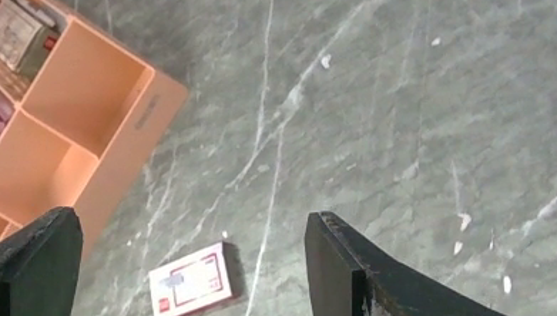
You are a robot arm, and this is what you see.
Looking at this photo, is pixel (121, 23) farther from the camera than pixel (123, 262)? Answer: Yes
By what amount is pixel (163, 59) deeper than pixel (20, 255)? Answer: 41.9 cm more distance.
Which is farther away in this picture, pixel (554, 195) or pixel (137, 144)? Answer: Probably pixel (137, 144).
